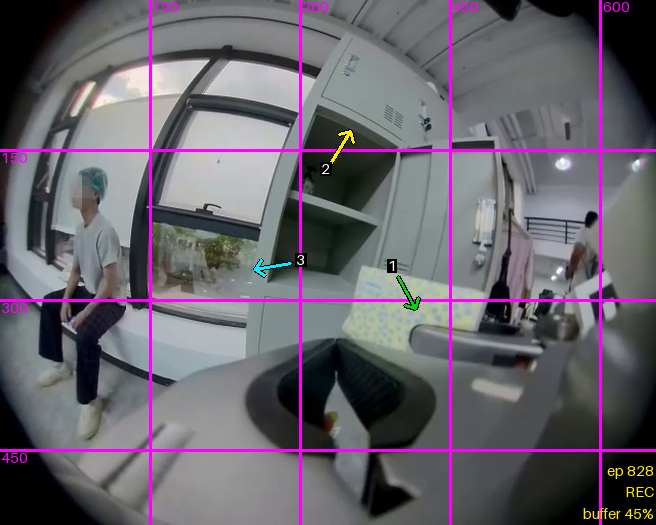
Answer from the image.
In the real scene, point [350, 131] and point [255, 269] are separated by 15.9 in, point to point.
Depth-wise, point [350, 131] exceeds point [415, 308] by 8.5 in.
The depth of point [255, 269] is 11.1 in.
